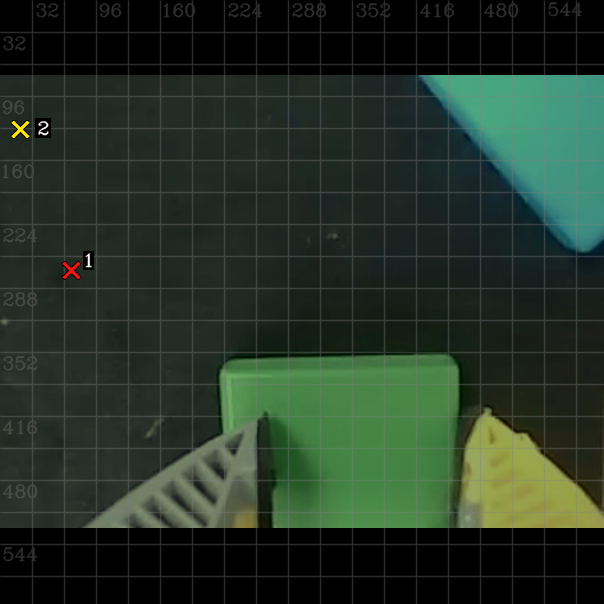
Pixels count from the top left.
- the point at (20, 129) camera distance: 117 millimeters
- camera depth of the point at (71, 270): 121 millimeters
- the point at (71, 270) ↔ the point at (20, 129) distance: 21 millimeters
